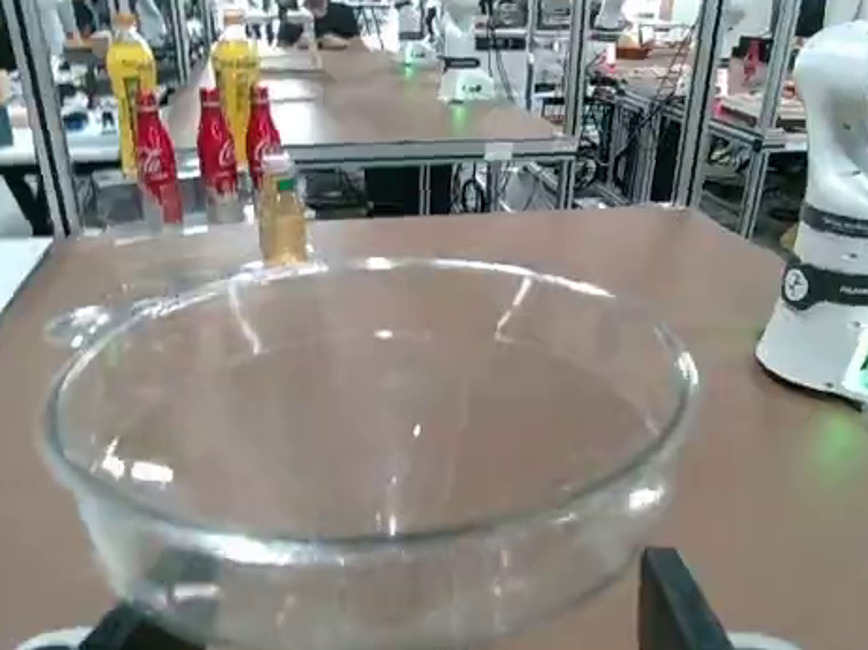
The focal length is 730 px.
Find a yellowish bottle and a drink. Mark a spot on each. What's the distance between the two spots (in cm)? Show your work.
Yellowish bottle: at (235, 57), depth ≈ 102.8 cm
Drink: at (156, 154), depth ≈ 103.2 cm
Offset across the image ≈ 17.8 cm
Depth offset = 103.2 − 102.8 = 0.4 cm
Total distance = √(offset across the image² + depth offset²) = √(17.8² + 0.4²) = 17.8 cm
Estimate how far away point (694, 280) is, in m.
1.125
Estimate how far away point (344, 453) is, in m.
0.184
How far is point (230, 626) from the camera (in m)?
0.095
